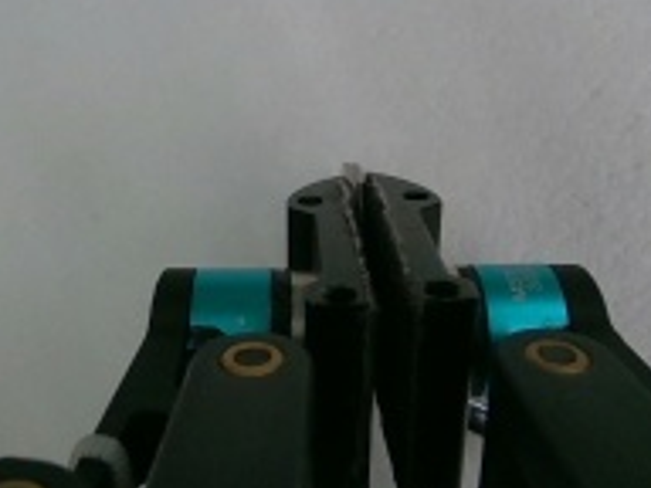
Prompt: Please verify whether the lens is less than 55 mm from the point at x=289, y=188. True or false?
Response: False

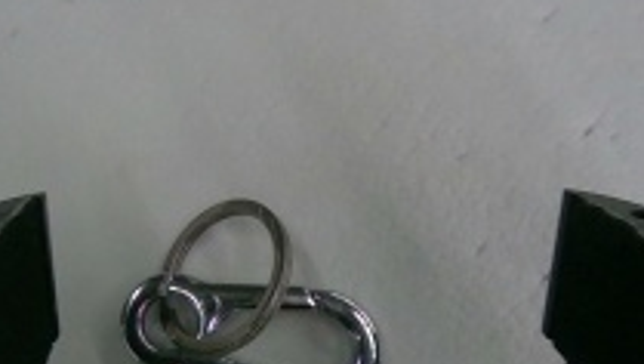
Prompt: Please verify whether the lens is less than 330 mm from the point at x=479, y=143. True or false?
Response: True

